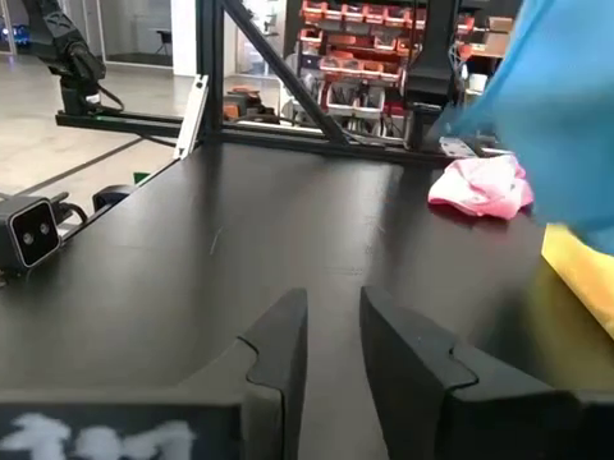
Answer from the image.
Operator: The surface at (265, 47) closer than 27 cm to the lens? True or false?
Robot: False
